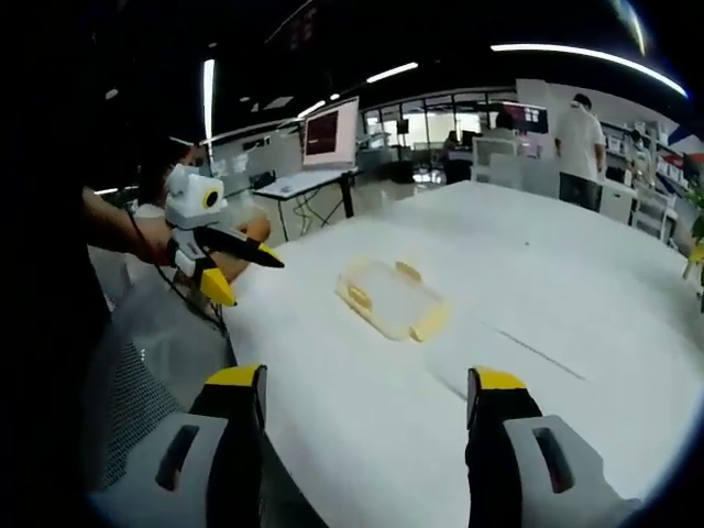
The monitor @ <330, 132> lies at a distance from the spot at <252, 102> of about 16.8 ft.
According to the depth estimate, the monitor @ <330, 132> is 2.4 ft from the camera.
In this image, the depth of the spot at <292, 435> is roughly 0.6 ft.
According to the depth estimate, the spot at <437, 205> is 2.4 ft from the camera.
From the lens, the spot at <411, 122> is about 15.0 ft away.
